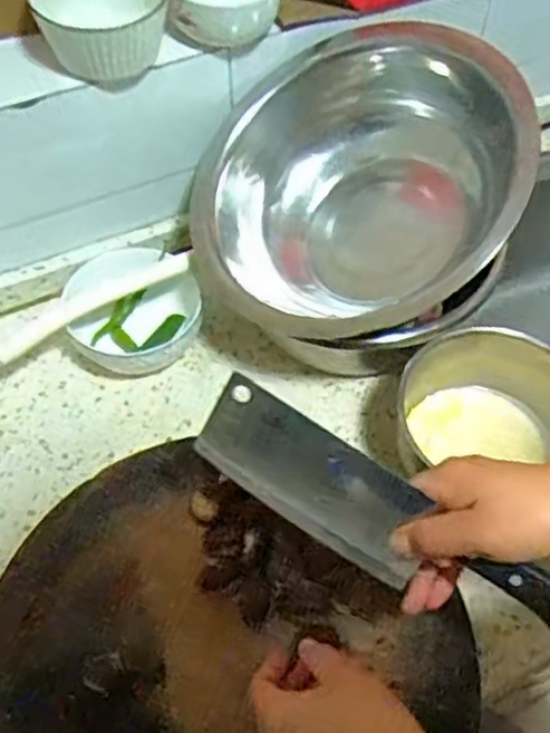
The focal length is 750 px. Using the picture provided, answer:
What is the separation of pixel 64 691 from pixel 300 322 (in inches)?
12.88

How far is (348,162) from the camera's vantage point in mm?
746

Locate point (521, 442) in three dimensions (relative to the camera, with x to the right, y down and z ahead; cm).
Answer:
(23.0, 7.1, 68.8)

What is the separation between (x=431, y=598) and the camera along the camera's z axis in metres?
0.50

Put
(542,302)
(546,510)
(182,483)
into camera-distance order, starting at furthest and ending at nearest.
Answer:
1. (542,302)
2. (182,483)
3. (546,510)

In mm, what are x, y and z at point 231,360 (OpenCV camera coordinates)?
(-43, -5, 750)

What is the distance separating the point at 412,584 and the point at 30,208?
501 millimetres

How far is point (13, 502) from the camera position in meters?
0.65

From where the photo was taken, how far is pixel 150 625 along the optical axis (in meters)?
0.55

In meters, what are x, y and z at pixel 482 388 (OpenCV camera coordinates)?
(0.196, 0.021, 0.698)

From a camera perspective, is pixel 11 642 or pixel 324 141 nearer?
pixel 11 642

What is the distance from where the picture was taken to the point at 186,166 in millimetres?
761

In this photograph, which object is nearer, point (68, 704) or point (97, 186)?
point (68, 704)

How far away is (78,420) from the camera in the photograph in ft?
2.32

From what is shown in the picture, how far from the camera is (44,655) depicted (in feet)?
1.74

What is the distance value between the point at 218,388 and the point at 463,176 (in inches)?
12.05

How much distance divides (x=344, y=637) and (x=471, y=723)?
0.11m

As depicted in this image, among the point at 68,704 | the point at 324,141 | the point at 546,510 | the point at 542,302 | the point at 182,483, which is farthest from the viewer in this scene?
the point at 542,302

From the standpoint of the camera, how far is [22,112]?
2.169 feet

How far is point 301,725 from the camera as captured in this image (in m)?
0.43

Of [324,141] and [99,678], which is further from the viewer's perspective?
[324,141]

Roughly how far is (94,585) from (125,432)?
171 millimetres

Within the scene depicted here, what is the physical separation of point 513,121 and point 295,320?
0.816 feet
